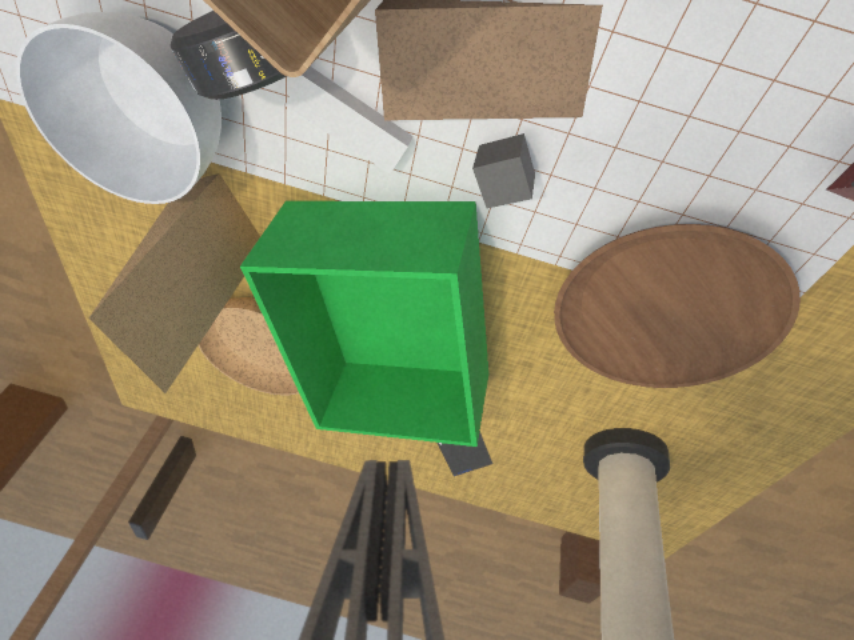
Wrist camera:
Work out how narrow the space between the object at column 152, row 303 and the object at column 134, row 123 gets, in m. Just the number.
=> 0.014
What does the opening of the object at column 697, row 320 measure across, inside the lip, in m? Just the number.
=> 0.169
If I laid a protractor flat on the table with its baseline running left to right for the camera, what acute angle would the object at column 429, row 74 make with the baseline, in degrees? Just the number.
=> 2
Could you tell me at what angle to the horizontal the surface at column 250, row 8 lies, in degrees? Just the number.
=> 90
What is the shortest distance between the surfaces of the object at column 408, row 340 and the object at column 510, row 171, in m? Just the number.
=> 0.020
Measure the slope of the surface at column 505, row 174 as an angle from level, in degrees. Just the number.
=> 0
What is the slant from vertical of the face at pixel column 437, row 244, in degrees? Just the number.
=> 0
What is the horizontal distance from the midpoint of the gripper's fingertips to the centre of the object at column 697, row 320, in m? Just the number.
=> 0.237
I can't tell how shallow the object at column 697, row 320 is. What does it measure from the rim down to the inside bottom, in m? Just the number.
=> 0.015
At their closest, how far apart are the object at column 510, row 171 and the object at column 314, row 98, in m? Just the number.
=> 0.048
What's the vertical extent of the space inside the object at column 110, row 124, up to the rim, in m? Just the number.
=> 0.059
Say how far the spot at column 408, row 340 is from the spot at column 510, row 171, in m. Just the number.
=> 0.234
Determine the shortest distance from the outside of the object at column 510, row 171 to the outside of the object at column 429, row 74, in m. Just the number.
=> 0.014
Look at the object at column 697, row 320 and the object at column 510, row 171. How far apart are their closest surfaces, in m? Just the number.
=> 0.070
